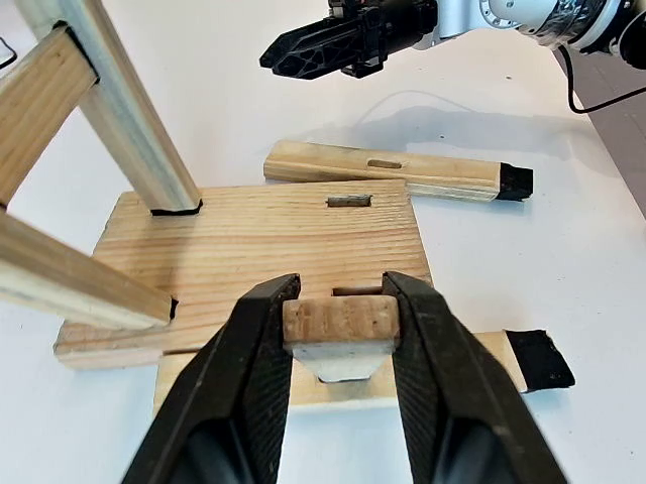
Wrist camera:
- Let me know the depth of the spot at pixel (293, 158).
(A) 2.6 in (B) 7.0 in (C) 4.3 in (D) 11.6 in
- D
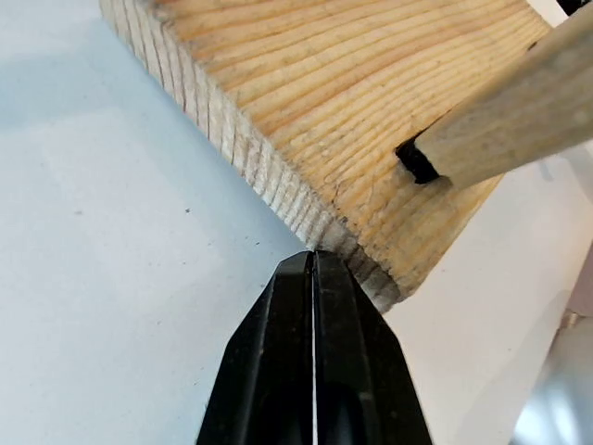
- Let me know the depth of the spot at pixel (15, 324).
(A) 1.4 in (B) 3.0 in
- B
